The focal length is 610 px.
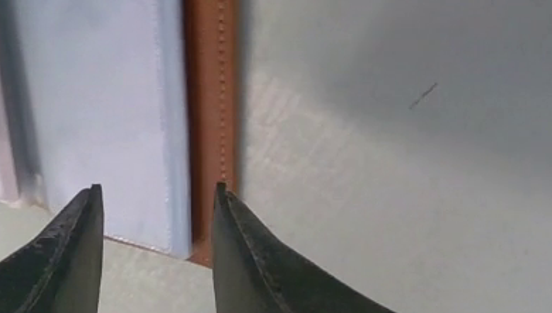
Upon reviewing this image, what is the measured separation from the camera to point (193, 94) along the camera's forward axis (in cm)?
17.7

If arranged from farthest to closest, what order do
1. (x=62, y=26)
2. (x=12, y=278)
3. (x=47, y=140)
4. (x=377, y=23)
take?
(x=47, y=140) → (x=62, y=26) → (x=377, y=23) → (x=12, y=278)

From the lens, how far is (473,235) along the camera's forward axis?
171mm

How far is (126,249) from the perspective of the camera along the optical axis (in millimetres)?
226

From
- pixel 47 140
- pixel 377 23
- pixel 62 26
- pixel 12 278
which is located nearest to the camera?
pixel 12 278

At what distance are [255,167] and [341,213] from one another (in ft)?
0.092

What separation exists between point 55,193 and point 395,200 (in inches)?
4.62

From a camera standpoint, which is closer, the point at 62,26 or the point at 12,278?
the point at 12,278

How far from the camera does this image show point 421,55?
0.153 m

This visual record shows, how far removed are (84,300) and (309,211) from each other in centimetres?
9.4

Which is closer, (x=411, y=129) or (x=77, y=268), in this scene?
(x=77, y=268)

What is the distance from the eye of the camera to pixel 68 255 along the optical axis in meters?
0.095

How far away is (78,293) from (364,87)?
0.310 feet

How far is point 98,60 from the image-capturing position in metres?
0.178

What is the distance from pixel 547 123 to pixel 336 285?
8.2 centimetres

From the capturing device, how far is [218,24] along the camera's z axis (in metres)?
0.163

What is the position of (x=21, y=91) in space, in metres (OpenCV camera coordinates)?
(-0.087, -0.022, 0.197)

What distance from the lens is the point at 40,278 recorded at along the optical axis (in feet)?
0.280

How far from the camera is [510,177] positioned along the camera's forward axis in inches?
6.30

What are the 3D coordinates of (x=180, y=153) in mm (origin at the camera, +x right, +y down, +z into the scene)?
(-29, -1, 183)

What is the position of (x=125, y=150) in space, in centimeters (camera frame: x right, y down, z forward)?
(-4.9, -0.2, 19.1)

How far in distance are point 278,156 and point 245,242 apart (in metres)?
0.076
